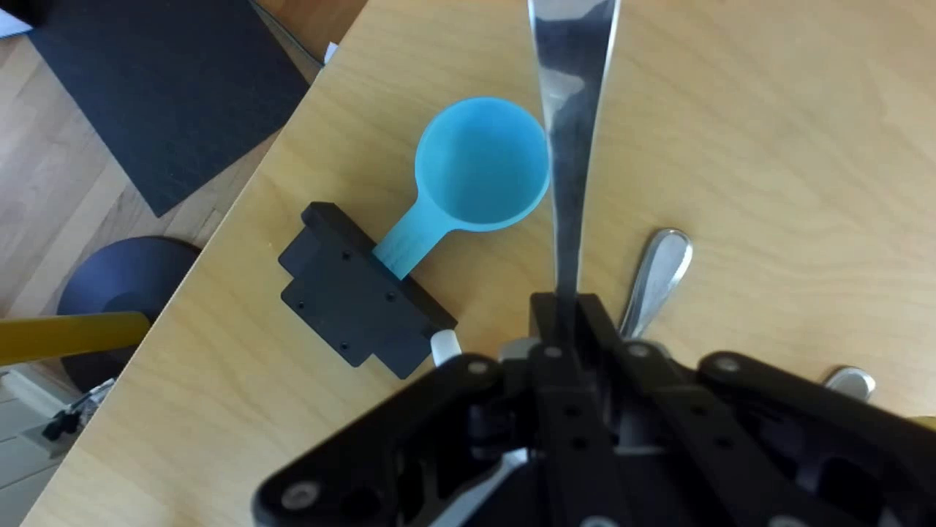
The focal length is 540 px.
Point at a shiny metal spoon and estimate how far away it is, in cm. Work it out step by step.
Pixel: (667, 253)
Edges: (635, 279), (671, 291)
Size in the image = sqrt((671 - 635)^2 + (291 - 279)^2) = 38 px
Actual size ≈ 2.2 cm
Distance = focal length * actual size / size in the image = 540 * 2.2 / 38 = 31.3 cm
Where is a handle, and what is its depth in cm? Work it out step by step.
Pixel: (420, 228)
Edges: (396, 223), (427, 252)
Size in the image = sqrt((427 - 396)^2 + (252 - 223)^2) = 42 px
Actual size ≈ 2.2 cm
Distance = focal length * actual size / size in the image = 540 * 2.2 / 42 = 28.3 cm
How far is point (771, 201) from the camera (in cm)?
31.8
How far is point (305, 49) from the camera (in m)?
1.091
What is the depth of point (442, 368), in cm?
12.1
